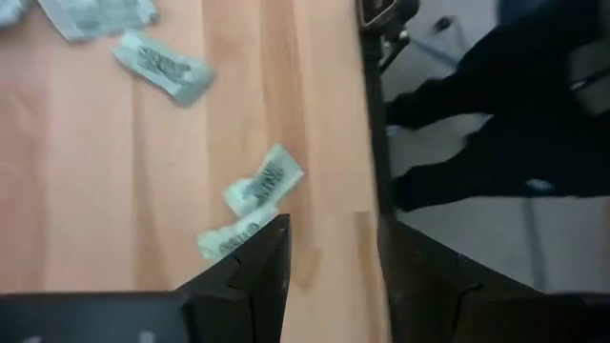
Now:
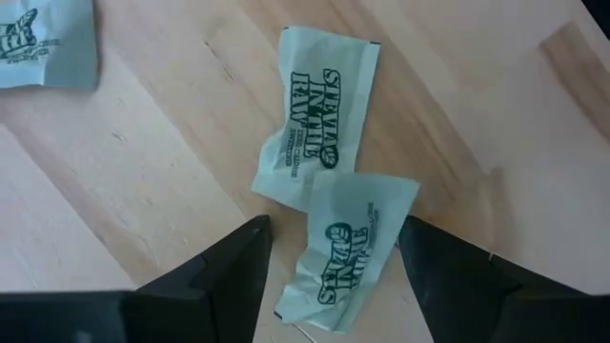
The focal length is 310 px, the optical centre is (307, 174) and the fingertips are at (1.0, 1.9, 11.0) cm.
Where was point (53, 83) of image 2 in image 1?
[176, 96]
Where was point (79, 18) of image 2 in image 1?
[205, 79]
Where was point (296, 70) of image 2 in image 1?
[271, 161]
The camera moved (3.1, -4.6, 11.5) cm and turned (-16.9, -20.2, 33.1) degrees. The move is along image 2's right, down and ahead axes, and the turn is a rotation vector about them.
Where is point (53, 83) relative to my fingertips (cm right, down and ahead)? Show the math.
Same point in image 1: (176, 96)
Lens distortion: small
With the camera's turn undone = (176, 96) rotated by (16.9, 20.2, -33.1) degrees = (236, 64)
Disparity in x = 236 − 53 = 183 px
Pixels from centre = 236 − 307 = -71 px
Depth = (focal length × move right − pixels from centre × move ahead) / disparity = (310 × 3.1 − (-71) × 11.5) / 183 = (961 − (-816.5)) / 183 = 1777.5 / 183 = 9.7 cm
Right of the camera = (x − centre x) × depth / focal length = (53 − 307) × 9.7 / 310 = -7.9 cm
Down from the camera = (y − centre y) × depth / focal length = (83 − 174) × 9.7 / 310 = -2.8 cm
Offset = (right, down, depth) − fingertips = (-7.9, -2.8, 9.7) − (1.0, 1.9, 11.0) = (-8.9, -4.7, -1.3) cm
Would the fingertips close on that exact spot? no
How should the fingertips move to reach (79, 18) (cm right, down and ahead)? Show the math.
Same point in image 1: (205, 79)
Lens distortion: small
With the camera's turn undone = (205, 79) rotated by (16.9, 20.2, -33.1) degrees = (246, 30)
Disparity in x = 246 − 79 = 167 px
Pixels from centre = 246 − 307 = -61 px
Depth = (focal length × move right − pixels from centre × move ahead) / disparity = (310 × 3.1 − (-61) × 11.5) / 167 = (961 − (-701.5)) / 167 = 1662.5 / 167 = 10.0 cm
Right of the camera = (x − centre x) × depth / focal length = (79 − 307) × 10.0 / 310 = -7.4 cm
Down from the camera = (y − centre y) × depth / focal length = (18 − 174) × 10.0 / 310 = -5.0 cm
Offset = (right, down, depth) − fingertips = (-7.4, -5.0, 10.0) − (1.0, 1.9, 11.0) = (-8.4, -6.9, -1.0) cm
Would the fingertips close on that exact spot? no
